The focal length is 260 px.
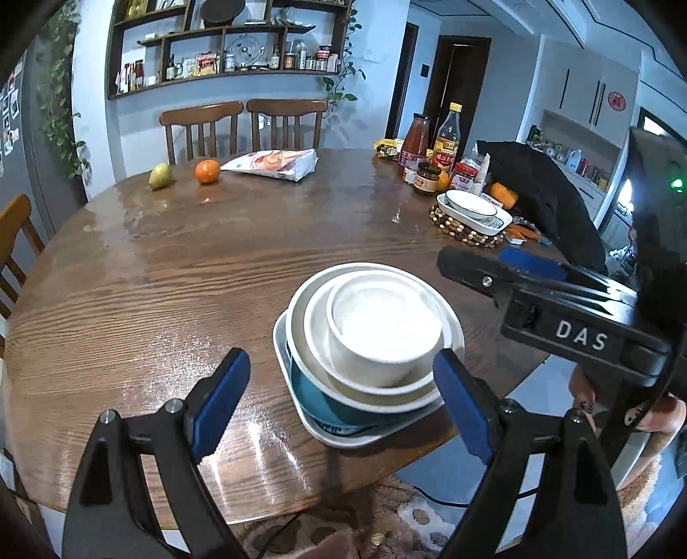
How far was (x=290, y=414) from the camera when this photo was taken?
0.633 ft

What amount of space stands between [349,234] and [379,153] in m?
0.497

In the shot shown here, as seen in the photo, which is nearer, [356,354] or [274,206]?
[356,354]

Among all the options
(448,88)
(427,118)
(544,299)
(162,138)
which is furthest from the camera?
(448,88)

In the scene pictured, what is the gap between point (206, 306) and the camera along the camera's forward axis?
26.2 centimetres

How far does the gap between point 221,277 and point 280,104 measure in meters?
1.187

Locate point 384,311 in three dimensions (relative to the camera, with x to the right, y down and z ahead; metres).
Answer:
(0.029, 0.022, 0.188)

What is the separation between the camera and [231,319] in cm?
25.5

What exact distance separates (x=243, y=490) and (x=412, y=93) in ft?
12.455

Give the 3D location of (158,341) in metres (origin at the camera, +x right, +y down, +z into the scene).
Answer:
(-0.192, 0.063, 0.216)

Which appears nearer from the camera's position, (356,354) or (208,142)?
(356,354)

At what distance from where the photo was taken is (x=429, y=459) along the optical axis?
0.768m

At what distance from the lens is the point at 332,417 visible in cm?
16.3

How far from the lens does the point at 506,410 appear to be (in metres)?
0.066

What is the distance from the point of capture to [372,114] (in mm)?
1461

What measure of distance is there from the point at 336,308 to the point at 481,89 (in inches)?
126.81

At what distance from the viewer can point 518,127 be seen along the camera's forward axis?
1.839 meters
